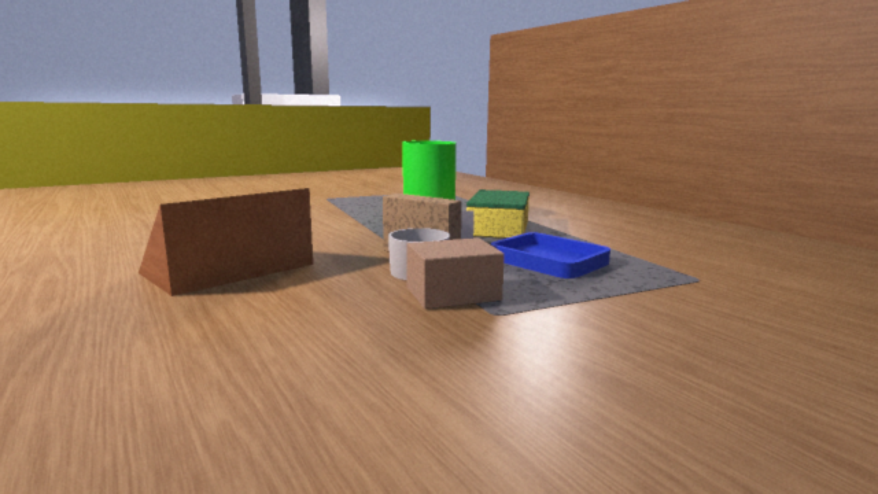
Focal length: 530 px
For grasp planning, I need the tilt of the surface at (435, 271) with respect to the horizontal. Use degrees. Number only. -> 90
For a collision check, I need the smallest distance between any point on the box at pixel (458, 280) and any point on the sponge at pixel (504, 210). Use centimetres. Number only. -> 16
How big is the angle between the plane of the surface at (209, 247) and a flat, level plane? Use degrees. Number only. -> 90
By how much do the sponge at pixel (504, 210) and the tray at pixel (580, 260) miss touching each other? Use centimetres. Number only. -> 3
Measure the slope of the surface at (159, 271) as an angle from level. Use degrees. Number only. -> 90
